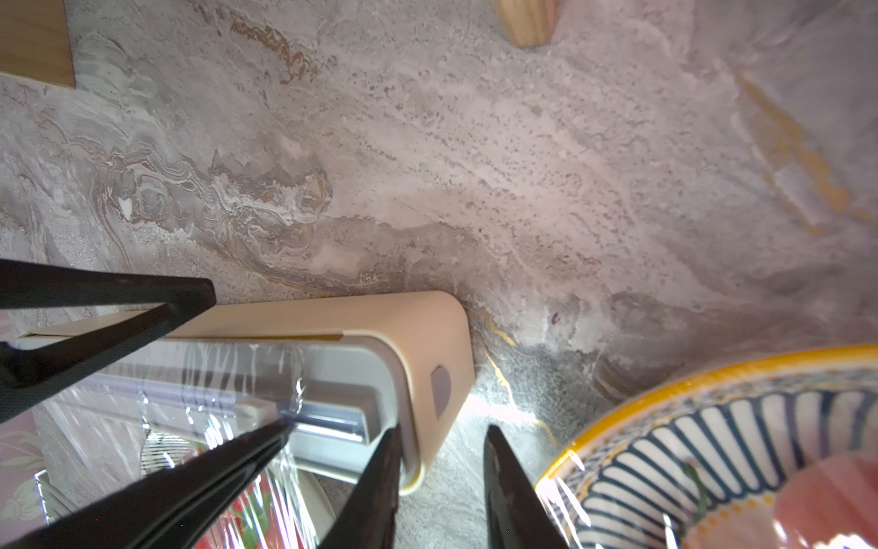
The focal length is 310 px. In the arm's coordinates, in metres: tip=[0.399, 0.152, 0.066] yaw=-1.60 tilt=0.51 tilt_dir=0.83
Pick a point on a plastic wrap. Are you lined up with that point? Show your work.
Plastic wrap: at (736, 458)
Where the gripper would land: (487, 367)
Offset right in the picture ≈ 0.089 m
Offset up in the picture ≈ -0.009 m
Picture right, in the arm's axes = (cos(yaw), sin(yaw)) = (cos(-1.60), sin(-1.60)) = (-0.029, -1.000)
Picture up, in the arm's axes = (-sin(yaw), cos(yaw)) = (1.000, -0.029)
Move = offset right × picture right + offset up × picture up = 0.089 × (-0.029, -1.000) + (-0.009) × (1.000, -0.029) = (-0.012, -0.089) m
Target = tip + move = (0.399, 0.152) + (-0.012, -0.089) = (0.387, 0.063) m
Length of the move = √((-0.012)² + (-0.089)²) = 0.090 m
Lined up (within 0.02 m)? 0.090 ≥ 0.02, so no
